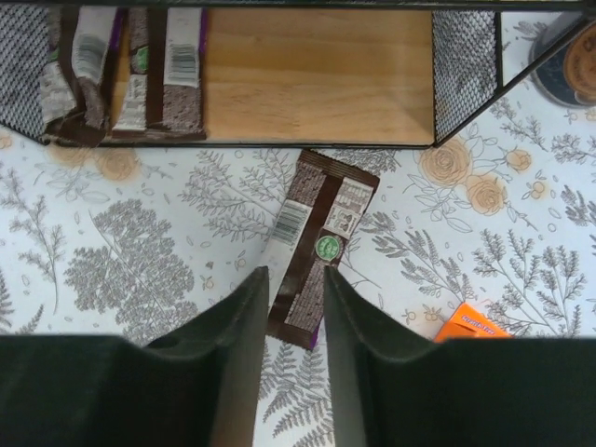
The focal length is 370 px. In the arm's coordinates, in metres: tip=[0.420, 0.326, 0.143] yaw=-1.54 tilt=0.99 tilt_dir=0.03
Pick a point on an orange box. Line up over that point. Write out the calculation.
Orange box: pixel (468, 323)
Going straight down, the gripper lands at: (297, 273)
Error right in the image: about 0.126 m
Error up in the image: about -0.037 m
Image right, in the arm's axes = (cos(yaw), sin(yaw)) = (cos(-1.54), sin(-1.54)) = (0.031, -1.000)
Image up, in the arm's axes = (-sin(yaw), cos(yaw)) = (1.000, 0.031)
Move = error right * image right + error up * image up = 0.126 * (0.031, -1.000) + (-0.037) * (1.000, 0.031) = (-0.033, -0.127) m
Goal = tip + move = (0.420, 0.326) + (-0.033, -0.127) = (0.387, 0.199) m
Distance to move = sqrt((-0.033)^2 + (-0.127)^2) = 0.131 m
Already lined up (within 0.02 m)? 0.131 >= 0.02, so no
